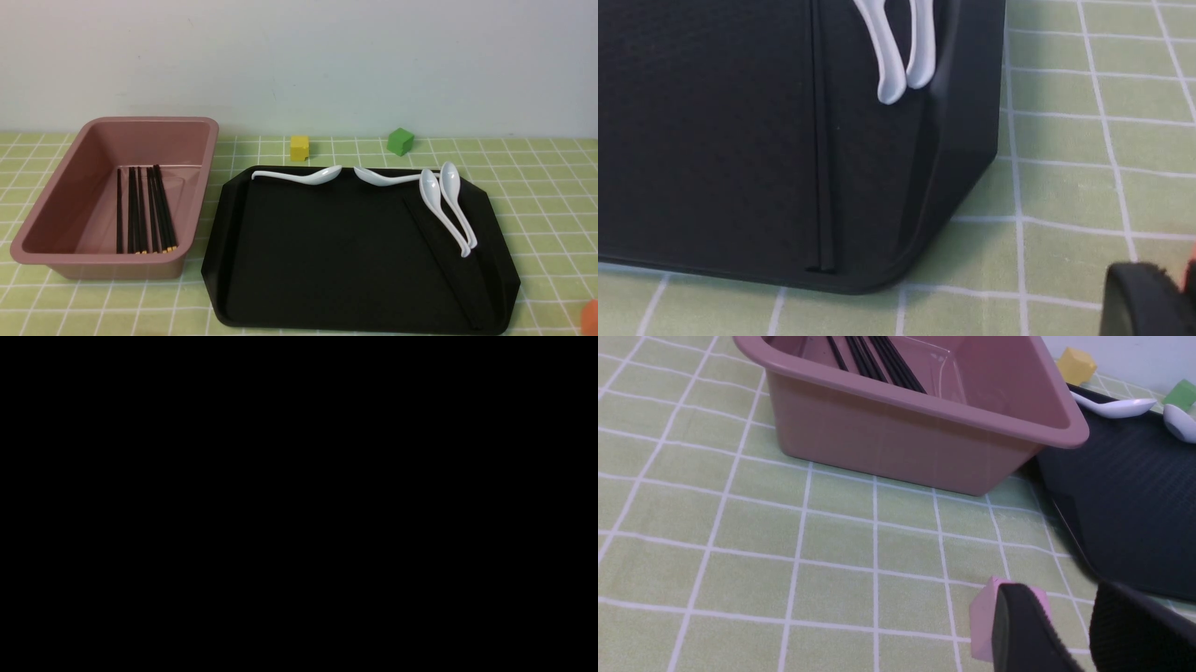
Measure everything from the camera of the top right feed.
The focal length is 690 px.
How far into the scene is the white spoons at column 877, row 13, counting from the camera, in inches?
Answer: 15.7 in
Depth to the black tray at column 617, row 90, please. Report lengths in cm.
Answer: 36.1 cm
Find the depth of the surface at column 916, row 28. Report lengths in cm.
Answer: 38.4 cm
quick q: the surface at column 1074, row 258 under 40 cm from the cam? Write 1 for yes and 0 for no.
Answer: 1
